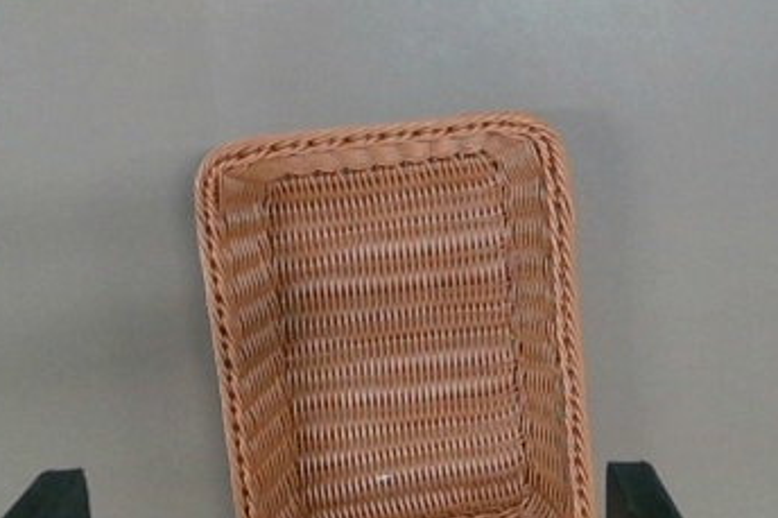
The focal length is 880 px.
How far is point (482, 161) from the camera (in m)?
0.623
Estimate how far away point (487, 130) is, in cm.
57.9
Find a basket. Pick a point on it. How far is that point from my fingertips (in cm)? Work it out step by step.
Where the fingertips would meet: at (350, 480), depth ~ 16.4 cm
Basket: at (390, 261), depth ~ 63.3 cm
Forward = object depth - fingertip depth = 63.3 - 16.4 = 46.9 cm
Right of the fingertips ~ -0.2 cm
Down from the fingertips ~ 1.2 cm
Straight-line distance = sqrt(forward**2 + right**2 + down**2) = sqrt(46.9**2 + (-0.2)**2 + 1.2**2) = 46.9 cm
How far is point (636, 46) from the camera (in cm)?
61.4
